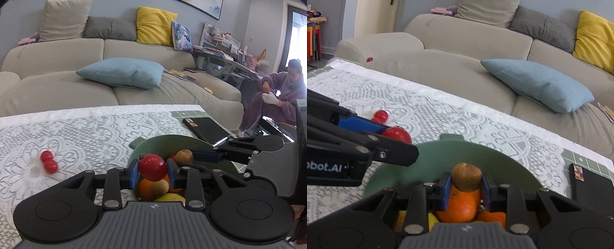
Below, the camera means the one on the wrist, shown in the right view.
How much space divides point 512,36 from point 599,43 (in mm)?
647

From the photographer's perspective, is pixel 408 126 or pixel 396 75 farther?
pixel 396 75

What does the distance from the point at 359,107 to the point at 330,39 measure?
2.496 meters

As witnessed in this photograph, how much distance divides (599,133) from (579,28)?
2.964ft

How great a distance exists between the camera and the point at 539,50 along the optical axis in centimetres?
106.5

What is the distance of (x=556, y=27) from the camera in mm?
1007

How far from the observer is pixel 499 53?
113.0cm

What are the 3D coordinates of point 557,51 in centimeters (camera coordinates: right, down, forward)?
(65.0, -50.5, 102.7)

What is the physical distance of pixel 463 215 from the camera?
0.168 meters

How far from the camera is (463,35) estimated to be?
46.44 inches

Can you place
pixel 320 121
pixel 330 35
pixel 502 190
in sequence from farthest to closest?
pixel 330 35, pixel 502 190, pixel 320 121

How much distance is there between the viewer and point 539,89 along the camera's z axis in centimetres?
61.2

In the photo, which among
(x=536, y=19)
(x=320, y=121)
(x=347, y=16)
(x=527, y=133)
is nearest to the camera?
(x=320, y=121)

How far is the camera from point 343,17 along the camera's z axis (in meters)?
1.656

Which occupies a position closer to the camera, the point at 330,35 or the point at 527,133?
the point at 527,133

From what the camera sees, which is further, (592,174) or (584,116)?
(584,116)

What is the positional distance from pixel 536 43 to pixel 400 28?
1.252m

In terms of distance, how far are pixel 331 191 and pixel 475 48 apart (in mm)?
1185

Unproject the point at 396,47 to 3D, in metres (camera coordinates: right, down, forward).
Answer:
(-0.406, -0.491, 1.016)

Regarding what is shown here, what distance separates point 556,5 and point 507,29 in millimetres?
475

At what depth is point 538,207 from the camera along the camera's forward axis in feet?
0.254

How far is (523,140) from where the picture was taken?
42.2 cm

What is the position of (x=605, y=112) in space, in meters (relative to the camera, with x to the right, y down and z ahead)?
(0.860, -0.086, 0.815)
